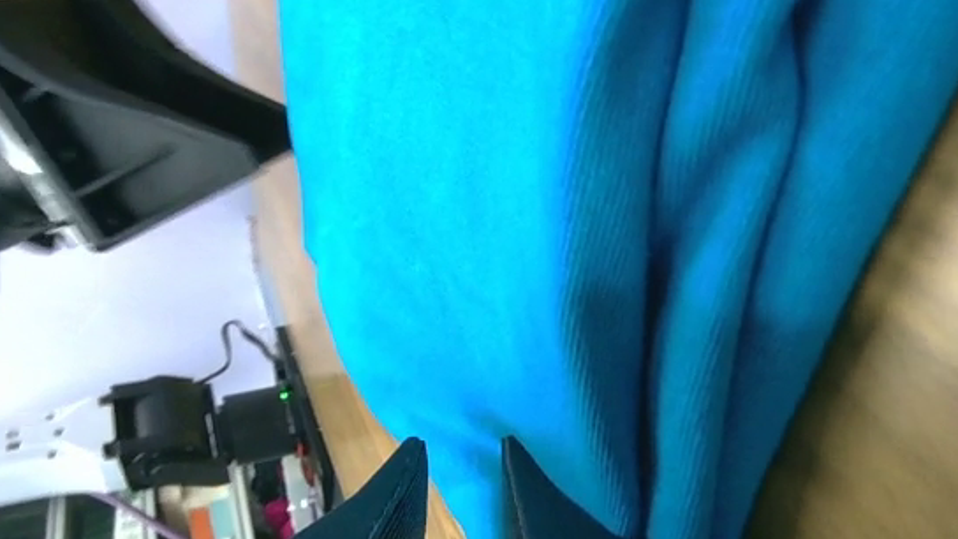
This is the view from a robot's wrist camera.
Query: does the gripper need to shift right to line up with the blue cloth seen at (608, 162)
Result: Yes.
